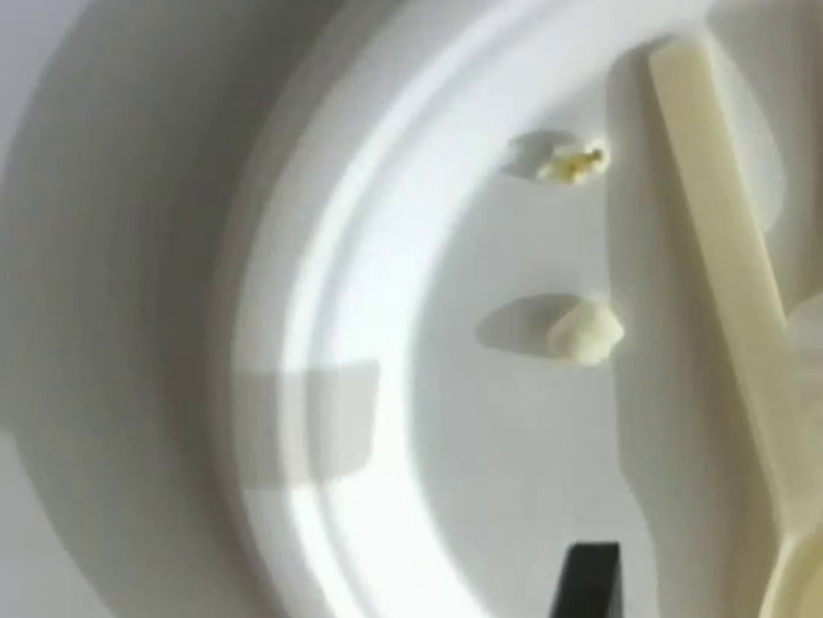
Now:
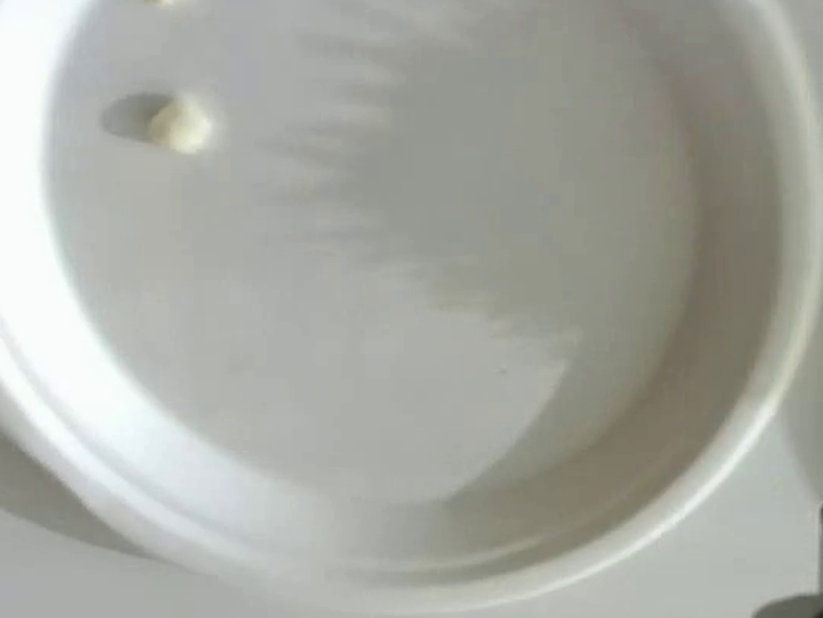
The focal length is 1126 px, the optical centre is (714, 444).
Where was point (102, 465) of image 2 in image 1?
out of view
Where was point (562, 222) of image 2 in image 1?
out of view
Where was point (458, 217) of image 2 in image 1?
out of view
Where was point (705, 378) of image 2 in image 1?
out of view
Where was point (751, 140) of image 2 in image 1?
out of view
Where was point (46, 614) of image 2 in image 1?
out of view
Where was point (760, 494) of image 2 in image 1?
out of view
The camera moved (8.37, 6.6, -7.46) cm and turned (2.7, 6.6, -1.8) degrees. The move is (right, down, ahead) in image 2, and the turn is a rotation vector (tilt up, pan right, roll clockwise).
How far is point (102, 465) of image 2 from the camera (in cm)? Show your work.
Same point in image 1: out of view, so can't triangulate
Depth by eye: about 30.5 cm
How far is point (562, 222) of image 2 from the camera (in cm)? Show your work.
Same point in image 1: out of view, so can't triangulate
Depth by eye: about 29.6 cm
